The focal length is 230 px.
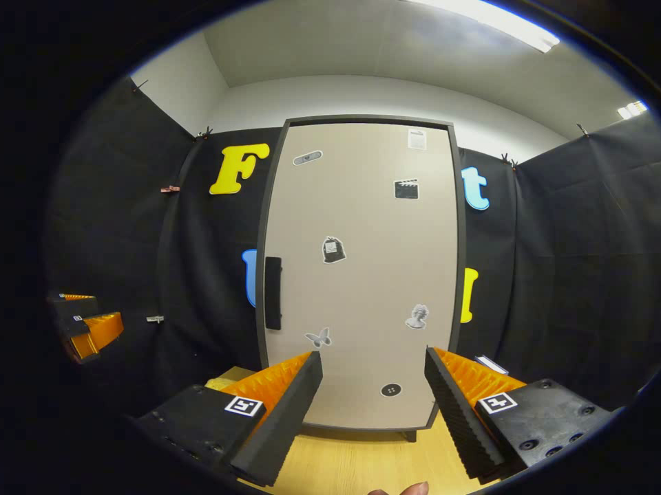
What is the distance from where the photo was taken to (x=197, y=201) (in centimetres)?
89.8

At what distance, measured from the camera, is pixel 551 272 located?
1.893 ft

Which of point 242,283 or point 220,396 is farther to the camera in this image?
point 242,283

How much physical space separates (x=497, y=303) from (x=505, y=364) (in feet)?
1.289

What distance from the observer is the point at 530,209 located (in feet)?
2.472

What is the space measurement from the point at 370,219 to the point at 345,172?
100mm

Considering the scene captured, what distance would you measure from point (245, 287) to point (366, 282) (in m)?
0.738

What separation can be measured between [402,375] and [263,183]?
38.68 inches

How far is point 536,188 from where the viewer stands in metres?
0.698

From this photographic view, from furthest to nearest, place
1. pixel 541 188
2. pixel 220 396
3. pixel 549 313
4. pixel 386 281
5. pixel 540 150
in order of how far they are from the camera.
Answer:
pixel 540 150 → pixel 541 188 → pixel 549 313 → pixel 386 281 → pixel 220 396

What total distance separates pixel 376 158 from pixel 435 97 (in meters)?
1.352

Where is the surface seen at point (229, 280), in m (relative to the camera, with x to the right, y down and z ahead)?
(-0.453, 0.157, 0.905)

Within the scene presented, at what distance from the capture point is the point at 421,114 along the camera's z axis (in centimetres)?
105.8

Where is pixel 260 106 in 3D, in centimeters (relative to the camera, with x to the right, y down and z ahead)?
(-46.6, -94.3, 102.0)

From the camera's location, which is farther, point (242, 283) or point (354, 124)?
point (242, 283)

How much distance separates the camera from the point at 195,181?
0.899 m

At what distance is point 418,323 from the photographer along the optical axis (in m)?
0.319

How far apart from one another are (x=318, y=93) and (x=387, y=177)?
4.062 ft

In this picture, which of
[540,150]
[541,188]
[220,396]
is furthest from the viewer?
[540,150]

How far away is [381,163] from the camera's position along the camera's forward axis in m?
0.343

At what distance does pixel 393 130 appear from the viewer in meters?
0.347

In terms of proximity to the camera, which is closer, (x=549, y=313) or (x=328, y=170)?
(x=328, y=170)

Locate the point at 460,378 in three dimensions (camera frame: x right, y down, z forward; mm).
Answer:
(66, 81, 83)
